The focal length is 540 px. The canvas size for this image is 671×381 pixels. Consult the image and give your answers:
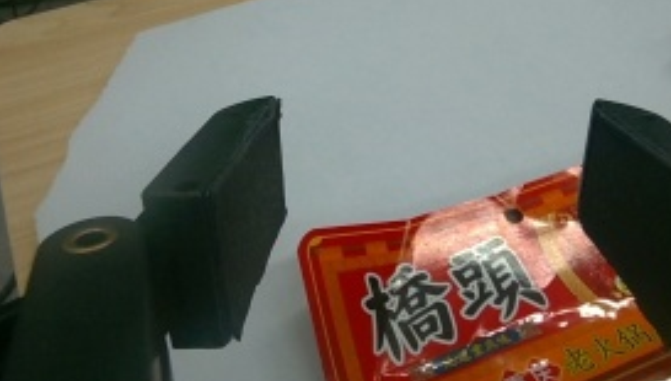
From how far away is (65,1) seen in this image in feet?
4.98

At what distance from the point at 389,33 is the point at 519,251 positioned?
0.526 feet

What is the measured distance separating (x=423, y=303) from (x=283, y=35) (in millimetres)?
185

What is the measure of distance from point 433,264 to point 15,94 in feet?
0.80

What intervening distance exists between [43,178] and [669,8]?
0.37 meters

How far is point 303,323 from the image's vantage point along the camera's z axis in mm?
197

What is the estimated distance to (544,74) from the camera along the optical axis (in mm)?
279

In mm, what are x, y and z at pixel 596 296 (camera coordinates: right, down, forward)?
(96, 39, 188)

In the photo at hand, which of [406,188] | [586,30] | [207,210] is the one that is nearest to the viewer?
[207,210]

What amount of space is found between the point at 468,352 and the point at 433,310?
0.02m

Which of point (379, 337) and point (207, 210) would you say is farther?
point (379, 337)

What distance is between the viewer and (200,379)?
0.611 ft

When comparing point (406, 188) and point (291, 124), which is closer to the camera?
point (406, 188)

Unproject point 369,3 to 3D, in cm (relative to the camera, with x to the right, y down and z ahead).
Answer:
(2.2, -11.6, 32.5)

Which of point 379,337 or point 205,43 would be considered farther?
point 205,43

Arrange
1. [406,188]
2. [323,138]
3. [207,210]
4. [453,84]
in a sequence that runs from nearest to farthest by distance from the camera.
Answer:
1. [207,210]
2. [406,188]
3. [323,138]
4. [453,84]

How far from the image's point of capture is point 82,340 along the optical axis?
0.196ft

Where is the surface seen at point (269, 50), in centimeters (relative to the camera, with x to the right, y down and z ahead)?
(-3.6, -7.8, 29.9)

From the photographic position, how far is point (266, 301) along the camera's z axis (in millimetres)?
203

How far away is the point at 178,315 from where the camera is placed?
78 millimetres

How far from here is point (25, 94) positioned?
302mm

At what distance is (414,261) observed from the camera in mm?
200

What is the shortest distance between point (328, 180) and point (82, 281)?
0.17 metres
